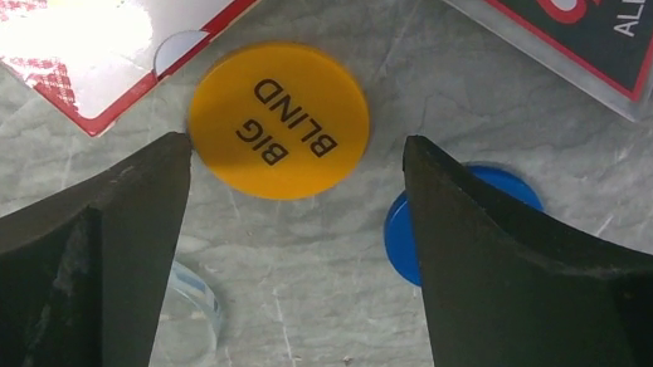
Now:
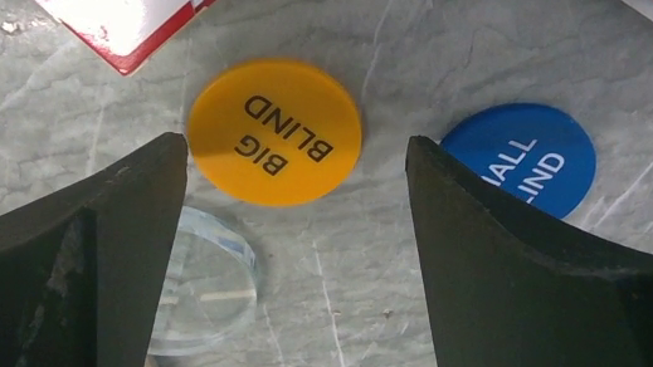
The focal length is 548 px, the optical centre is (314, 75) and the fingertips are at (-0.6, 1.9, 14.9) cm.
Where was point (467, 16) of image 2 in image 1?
[420, 84]
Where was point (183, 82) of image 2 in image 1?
[148, 136]
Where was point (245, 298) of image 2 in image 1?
[206, 342]
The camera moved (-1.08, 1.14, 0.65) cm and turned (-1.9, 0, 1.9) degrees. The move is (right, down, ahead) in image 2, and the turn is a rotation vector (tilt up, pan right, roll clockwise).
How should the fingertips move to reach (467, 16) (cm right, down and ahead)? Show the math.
Match in image 1: (420, 84)
Lens distortion: small
With the camera's turn undone = (420, 84) rotated by (1.9, 0, -1.9) degrees = (420, 62)
Shift in x = 420 - 467 = -47 px
Pixels from centre = 420 - 314 = 106 px
Depth = (focal length × move right - pixels from centre × move ahead) / shift = (548 × (-1.08) - 106 × 0.65) / (-47) = (-591.84 - 68.9) / (-47) = -660.74 / (-47) = 14.1 cm
Right of the camera = (x - centre x) × depth / focal length = (467 - 314) × 14.1 / 548 = 3.9 cm
Down from the camera = (y - centre y) × depth / focal length = (16 - 75) × 14.1 / 548 = -1.5 cm
Offset = (right, down, depth) - fingertips = (3.9, -1.5, 14.1) - (-0.6, 1.9, 14.9) = (4.5, -3.4, -0.8) cm
Would closing now pinch that exact spot? no
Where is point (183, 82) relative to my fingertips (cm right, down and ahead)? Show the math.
Match in image 1: (148, 136)
Lens distortion: small
With the camera's turn undone = (148, 136) rotated by (1.9, 0, -1.9) degrees = (150, 123)
Shift in y = 123 - 82 = 41 px
Pixels from centre = 123 - 75 = 48 px
Depth = (focal length × move down - pixels from centre × move ahead) / shift = (548 × 1.14 - 48 × 0.65) / 41 = (624.72 - 31.2) / 41 = 593.52 / 41 = 14.5 cm
Right of the camera = (x - centre x) × depth / focal length = (183 - 314) × 14.5 / 548 = -3.5 cm
Down from the camera = (y - centre y) × depth / focal length = (82 - 75) × 14.5 / 548 = 0.2 cm
Offset = (right, down, depth) - fingertips = (-3.5, 0.2, 14.5) - (-0.6, 1.9, 14.9) = (-2.9, -1.7, -0.4) cm
Would closing now pinch that exact spot? maybe
